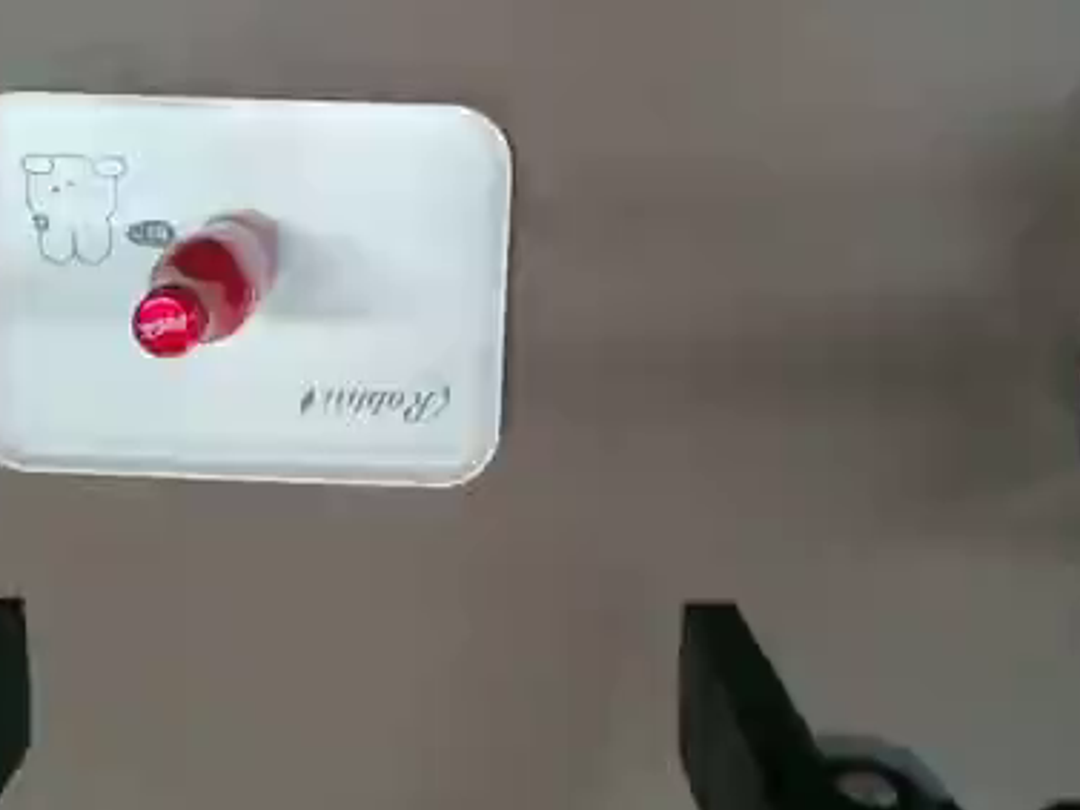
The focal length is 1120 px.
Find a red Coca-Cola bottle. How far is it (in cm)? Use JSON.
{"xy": [207, 284], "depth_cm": 49.2}
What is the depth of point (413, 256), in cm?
63.6
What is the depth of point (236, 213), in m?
0.634
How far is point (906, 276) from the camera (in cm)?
63.9
